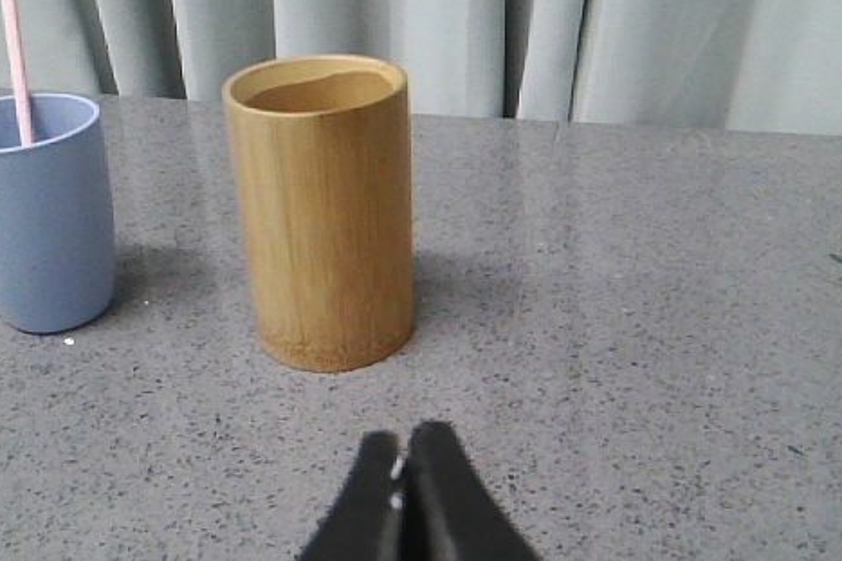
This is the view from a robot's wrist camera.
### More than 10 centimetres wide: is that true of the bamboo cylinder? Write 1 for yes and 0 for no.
0

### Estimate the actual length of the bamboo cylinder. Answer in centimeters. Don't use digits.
fifteen centimetres

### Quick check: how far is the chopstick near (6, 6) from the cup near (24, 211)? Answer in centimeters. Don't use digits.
eleven centimetres

